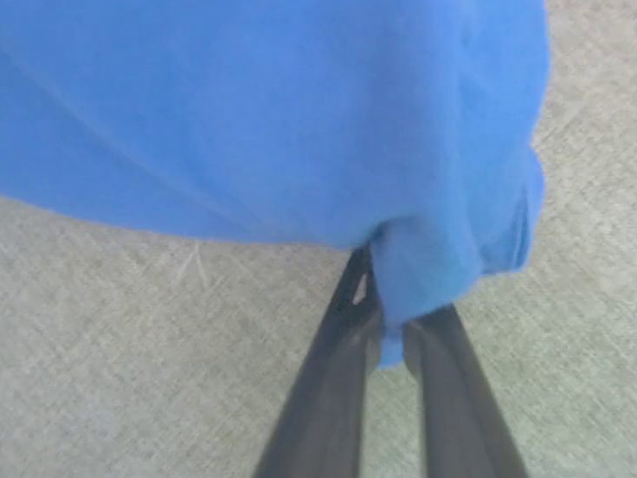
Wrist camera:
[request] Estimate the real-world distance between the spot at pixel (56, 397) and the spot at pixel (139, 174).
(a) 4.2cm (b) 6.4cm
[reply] (b) 6.4cm
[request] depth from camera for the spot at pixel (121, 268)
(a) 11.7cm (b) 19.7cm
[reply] (a) 11.7cm
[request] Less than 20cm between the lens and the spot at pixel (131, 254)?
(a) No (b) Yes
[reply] (b) Yes
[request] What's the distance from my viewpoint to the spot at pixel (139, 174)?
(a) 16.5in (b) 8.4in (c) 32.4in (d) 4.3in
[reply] (d) 4.3in
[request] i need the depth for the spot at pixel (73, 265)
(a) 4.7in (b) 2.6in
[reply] (a) 4.7in
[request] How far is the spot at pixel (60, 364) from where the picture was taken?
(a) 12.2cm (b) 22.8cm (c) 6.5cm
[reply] (a) 12.2cm
